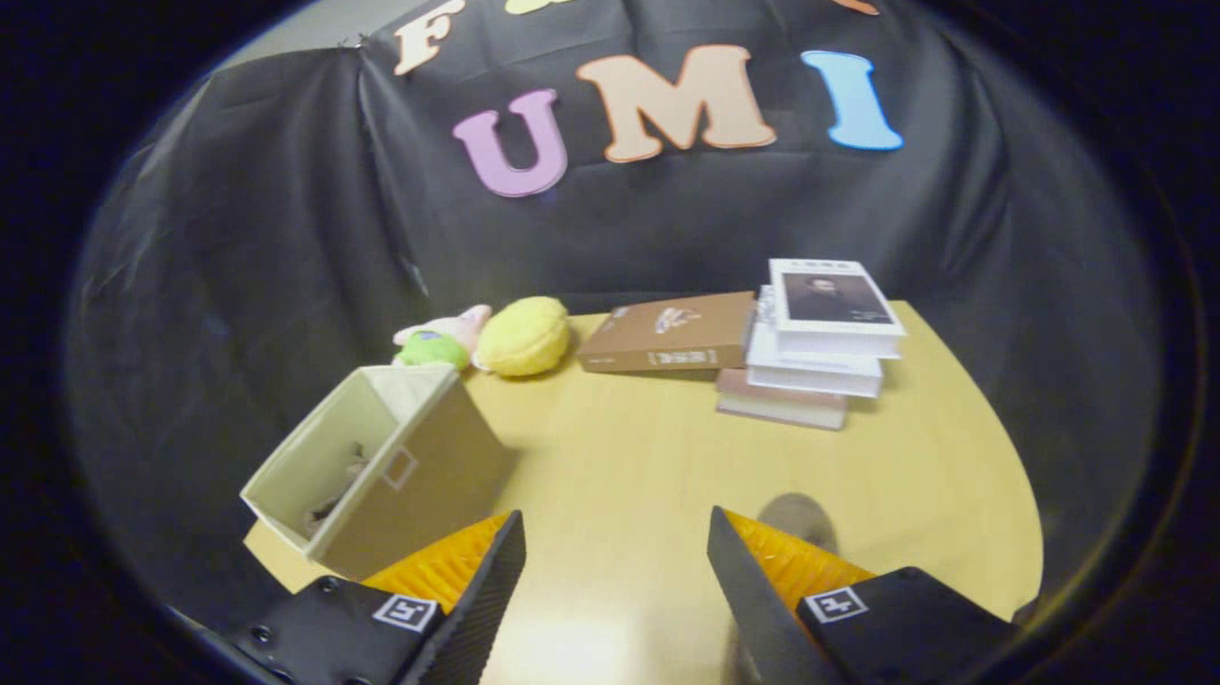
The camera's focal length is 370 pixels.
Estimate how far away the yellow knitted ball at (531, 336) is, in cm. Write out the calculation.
Actual size ~ 15.3 cm
Opposite edges: (480, 336), (569, 336)
Apparent size = 569 - 480 = 89 px
Depth = focal length * actual size / apparent size = 370 * 15.3 / 89 = 63.6 cm
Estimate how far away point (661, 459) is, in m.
0.421
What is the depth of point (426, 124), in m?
0.693
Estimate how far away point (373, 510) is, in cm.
25.3
